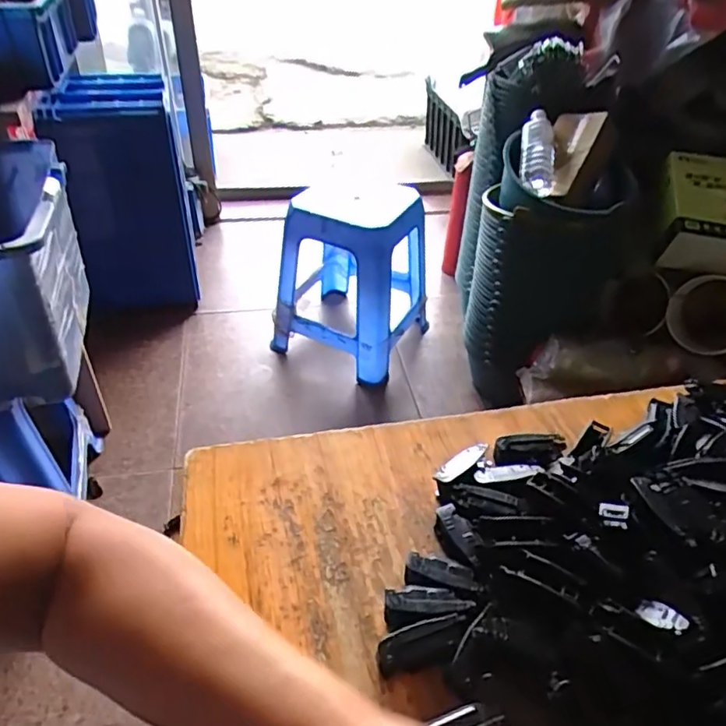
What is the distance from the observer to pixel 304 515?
361 millimetres

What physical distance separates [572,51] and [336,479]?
1275 millimetres

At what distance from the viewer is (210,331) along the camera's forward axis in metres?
1.644

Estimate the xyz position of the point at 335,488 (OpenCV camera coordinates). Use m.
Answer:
(-0.018, 0.083, 0.377)

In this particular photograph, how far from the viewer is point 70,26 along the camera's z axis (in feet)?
3.257

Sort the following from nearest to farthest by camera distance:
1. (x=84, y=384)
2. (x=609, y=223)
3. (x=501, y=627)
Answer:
(x=501, y=627), (x=609, y=223), (x=84, y=384)

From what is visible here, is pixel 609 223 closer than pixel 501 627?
No

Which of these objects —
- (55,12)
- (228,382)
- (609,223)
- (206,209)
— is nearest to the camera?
(55,12)

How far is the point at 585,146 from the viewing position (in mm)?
1221

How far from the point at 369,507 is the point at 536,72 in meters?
1.251

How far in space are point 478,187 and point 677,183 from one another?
0.478 meters

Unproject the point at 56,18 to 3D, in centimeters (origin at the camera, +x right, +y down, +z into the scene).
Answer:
(-50.6, -56.9, 94.2)

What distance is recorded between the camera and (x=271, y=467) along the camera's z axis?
1.282 feet

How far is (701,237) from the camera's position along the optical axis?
47.65 inches

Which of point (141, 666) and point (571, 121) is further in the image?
point (571, 121)

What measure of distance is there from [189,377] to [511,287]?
0.907 metres

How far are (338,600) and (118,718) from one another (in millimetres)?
838

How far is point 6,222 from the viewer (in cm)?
87.9

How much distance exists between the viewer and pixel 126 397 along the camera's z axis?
1452 millimetres

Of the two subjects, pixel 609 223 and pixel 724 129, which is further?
pixel 724 129

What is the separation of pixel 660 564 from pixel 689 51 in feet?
4.459

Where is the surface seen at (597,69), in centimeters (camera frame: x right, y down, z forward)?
(54.5, -68.0, 132.3)

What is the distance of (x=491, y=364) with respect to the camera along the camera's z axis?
55.44 inches
